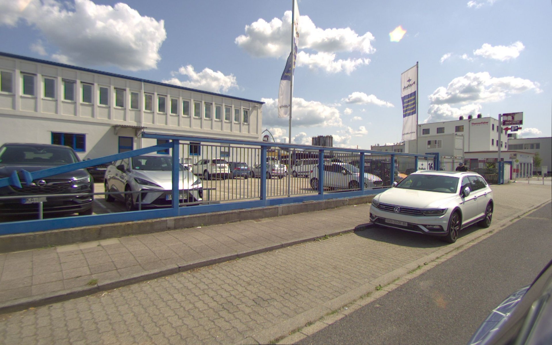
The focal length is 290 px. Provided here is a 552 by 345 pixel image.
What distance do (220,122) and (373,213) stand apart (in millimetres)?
22472

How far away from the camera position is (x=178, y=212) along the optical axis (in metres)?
6.31

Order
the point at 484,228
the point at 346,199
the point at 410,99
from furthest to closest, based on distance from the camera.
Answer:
1. the point at 410,99
2. the point at 346,199
3. the point at 484,228

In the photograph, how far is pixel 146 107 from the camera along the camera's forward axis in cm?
2532

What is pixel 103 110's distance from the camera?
2145cm

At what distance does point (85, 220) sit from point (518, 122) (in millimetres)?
36990

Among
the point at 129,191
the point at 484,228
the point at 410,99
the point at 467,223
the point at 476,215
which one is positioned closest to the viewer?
the point at 129,191

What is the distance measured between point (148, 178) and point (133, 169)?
68 cm

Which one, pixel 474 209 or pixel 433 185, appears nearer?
pixel 474 209

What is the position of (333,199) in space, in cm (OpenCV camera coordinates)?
(199, 97, 937)

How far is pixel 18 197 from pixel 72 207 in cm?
89

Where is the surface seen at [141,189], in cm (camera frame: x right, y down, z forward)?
(-304, 46, 660)

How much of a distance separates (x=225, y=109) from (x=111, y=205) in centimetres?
2097

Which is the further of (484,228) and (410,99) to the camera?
(410,99)

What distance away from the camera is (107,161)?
5.37 meters

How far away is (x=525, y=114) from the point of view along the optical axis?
28.3m

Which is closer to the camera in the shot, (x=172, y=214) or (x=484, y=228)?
(x=172, y=214)

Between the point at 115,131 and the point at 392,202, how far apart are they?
2154 centimetres

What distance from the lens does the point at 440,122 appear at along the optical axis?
77.5 meters

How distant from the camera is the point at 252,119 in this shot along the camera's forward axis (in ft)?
98.4

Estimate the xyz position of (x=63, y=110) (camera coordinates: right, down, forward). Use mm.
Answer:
(-14536, -3927, 19911)

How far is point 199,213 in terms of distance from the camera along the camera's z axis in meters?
6.42

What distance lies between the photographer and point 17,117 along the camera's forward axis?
18.4 metres
